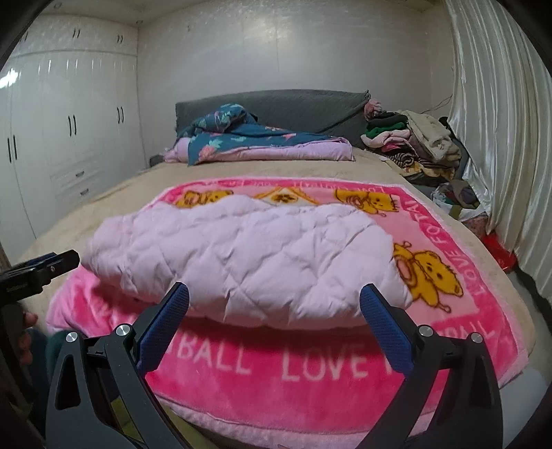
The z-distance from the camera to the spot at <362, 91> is 1.85 m.
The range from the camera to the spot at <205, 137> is 1.52 m.
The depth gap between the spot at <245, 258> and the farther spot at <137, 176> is 1.06 m.
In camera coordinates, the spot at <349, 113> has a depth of 1.84 m.
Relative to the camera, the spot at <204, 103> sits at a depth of 2.00 m.
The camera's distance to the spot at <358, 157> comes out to 1.44 m.
